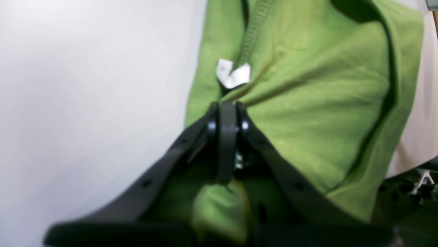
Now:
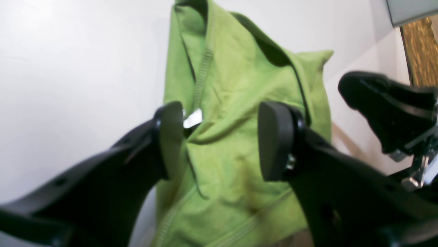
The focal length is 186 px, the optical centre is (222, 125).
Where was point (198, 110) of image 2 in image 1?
[245, 66]
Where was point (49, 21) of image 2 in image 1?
out of view
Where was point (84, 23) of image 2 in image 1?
out of view
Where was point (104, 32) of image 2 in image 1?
out of view
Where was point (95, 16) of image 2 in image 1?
out of view
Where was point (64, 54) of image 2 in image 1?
out of view
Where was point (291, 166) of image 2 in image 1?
on the gripper
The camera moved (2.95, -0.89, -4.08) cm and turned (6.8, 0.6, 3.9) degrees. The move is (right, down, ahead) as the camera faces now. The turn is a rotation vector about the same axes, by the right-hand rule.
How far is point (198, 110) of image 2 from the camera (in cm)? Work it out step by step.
Match in image 1: (245, 66)
Lens distortion: small
With the camera's turn undone = (245, 66) rotated by (-6.8, -0.6, -3.9) degrees = (239, 88)
Shift in x = 239 - 198 = 41 px
Pixels from centre = 239 - 222 = 17 px
Depth = (focal length * move right - pixels from centre * move ahead) / shift = (186 * 2.95 - 17 * (-4.08)) / 41 = (548.7 - (-69.36)) / 41 = 618.06 / 41 = 15.1 cm
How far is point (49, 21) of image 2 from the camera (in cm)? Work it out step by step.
Match in image 1: out of view, so can't triangulate
Depth ≈ 12.6 cm
